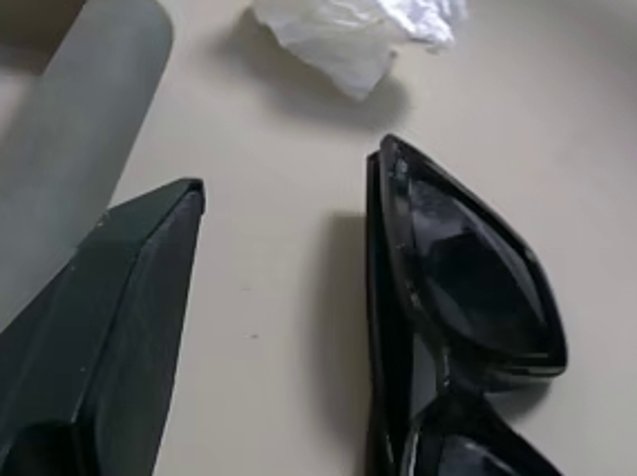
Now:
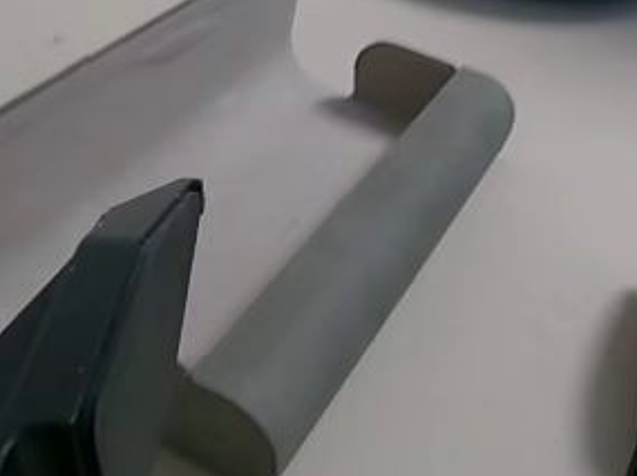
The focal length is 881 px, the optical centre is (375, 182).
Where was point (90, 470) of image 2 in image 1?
on the gripper
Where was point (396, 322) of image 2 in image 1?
hidden
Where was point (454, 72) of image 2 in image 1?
out of view
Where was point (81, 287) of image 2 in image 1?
on the gripper
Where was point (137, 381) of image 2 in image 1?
on the gripper
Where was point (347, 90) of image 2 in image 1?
out of view
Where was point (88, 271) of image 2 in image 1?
on the gripper
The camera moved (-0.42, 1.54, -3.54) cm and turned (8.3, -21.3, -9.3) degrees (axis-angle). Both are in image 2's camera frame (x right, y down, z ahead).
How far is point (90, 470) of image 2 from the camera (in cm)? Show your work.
Same point in image 1: it moves with the camera, so can't triangulate
Depth ≈ 8.1 cm
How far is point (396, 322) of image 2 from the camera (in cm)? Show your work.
Same point in image 1: hidden, so can't triangulate
Depth ≈ 23.2 cm
